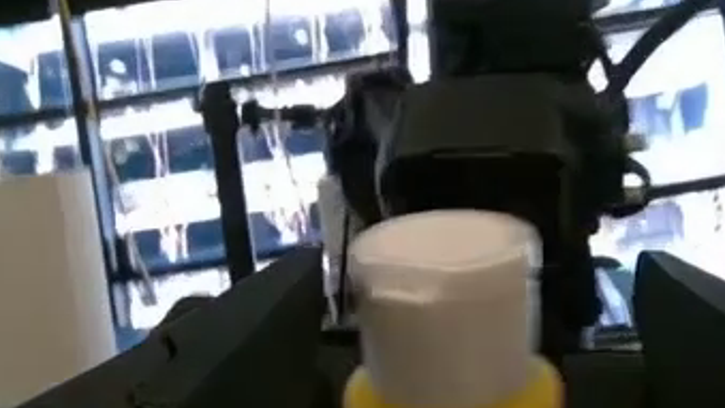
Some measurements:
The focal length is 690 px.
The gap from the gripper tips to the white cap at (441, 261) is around 16mm.
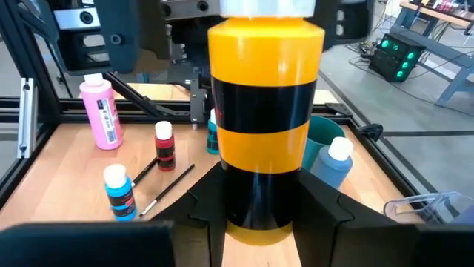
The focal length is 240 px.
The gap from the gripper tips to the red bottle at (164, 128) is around 331mm.
